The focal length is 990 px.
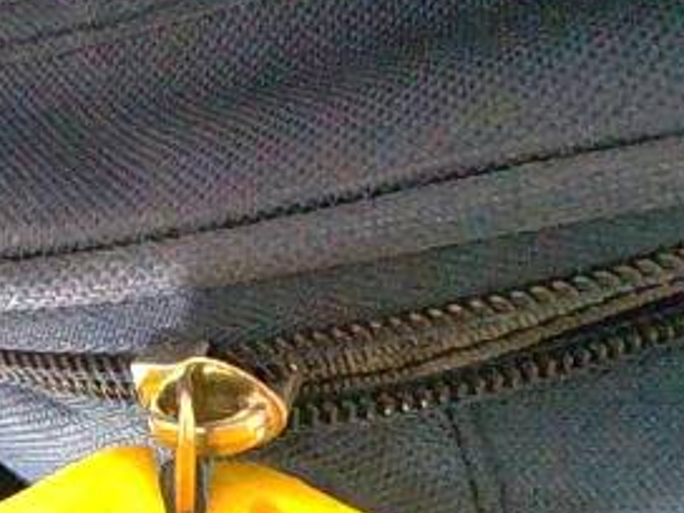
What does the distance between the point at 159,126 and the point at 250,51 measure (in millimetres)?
12

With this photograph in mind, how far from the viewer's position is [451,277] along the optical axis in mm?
99

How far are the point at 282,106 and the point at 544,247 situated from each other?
0.091 ft

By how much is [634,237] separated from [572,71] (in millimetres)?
17

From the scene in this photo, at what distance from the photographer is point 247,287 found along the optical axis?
3.73 inches

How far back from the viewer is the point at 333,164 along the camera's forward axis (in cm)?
9.2

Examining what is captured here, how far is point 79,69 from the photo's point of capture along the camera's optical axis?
0.098m

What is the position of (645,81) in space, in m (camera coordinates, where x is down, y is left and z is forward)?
(-0.015, -0.026, 0.090)

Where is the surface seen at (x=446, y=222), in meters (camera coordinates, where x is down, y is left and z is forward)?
(-0.003, -0.009, 0.090)

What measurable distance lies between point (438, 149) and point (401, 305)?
0.055ft

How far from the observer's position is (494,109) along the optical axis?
0.299 ft

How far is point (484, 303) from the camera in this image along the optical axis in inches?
3.92

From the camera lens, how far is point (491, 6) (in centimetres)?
9.3

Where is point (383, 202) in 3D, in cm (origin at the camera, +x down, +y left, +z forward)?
(-0.5, -0.4, 9.1)

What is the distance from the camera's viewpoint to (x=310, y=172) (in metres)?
0.092

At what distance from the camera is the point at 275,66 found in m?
0.096

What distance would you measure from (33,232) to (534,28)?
51mm
